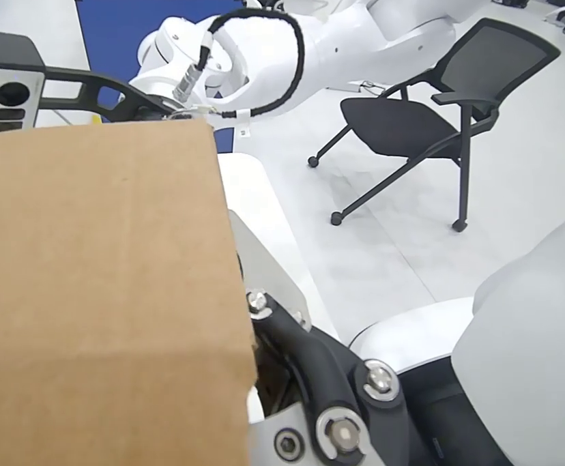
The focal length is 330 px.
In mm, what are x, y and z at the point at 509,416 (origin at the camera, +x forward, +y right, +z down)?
(347, 216, 175)

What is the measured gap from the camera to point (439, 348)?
815mm

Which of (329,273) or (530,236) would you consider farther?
(530,236)

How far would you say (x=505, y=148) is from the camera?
238.3 cm

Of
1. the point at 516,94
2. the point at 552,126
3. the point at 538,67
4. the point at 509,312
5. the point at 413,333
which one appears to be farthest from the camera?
the point at 516,94

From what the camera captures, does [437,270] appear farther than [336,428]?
Yes

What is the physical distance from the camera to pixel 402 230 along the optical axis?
160.4 centimetres

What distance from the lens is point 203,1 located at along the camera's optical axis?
1128 millimetres

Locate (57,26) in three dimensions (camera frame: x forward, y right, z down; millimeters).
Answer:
(2995, -2417, -2273)

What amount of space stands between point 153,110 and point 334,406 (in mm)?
231

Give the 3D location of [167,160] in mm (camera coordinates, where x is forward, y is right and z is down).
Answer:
(84, -31, -19)

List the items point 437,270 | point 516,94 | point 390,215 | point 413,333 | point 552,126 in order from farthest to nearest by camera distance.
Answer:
point 516,94 > point 552,126 > point 390,215 > point 437,270 > point 413,333

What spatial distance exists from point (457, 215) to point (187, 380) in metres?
1.912

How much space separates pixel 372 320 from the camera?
125.4 cm

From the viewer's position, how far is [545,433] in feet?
1.029

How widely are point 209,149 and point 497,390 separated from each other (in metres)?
0.396

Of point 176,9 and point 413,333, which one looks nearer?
point 413,333

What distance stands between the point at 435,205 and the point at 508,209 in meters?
0.419

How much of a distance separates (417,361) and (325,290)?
0.524m

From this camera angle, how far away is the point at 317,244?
1446 mm

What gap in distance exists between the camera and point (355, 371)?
82 millimetres

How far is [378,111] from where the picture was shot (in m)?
1.486
